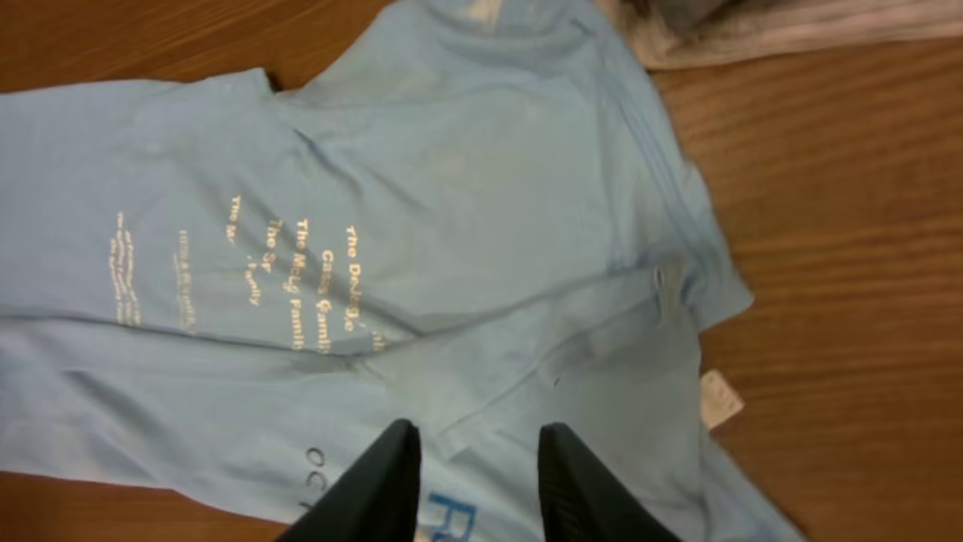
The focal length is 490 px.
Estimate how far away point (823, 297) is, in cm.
25.3
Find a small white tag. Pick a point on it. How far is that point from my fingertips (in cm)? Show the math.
Where the fingertips would meet: at (476, 448), depth ≈ 9.5 cm
Small white tag: at (719, 401), depth ≈ 27.0 cm
Ahead = object depth − fingertip depth = 27.0 − 9.5 = 17.5 cm
Right of the fingertips ≈ 13.5 cm
Down from the fingertips ≈ 3.9 cm
Total distance = √(ahead² + right² + down²) = √(17.5² + 13.5² + 3.9²) = 22.4 cm
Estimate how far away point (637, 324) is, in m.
0.279
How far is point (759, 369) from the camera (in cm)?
26.4
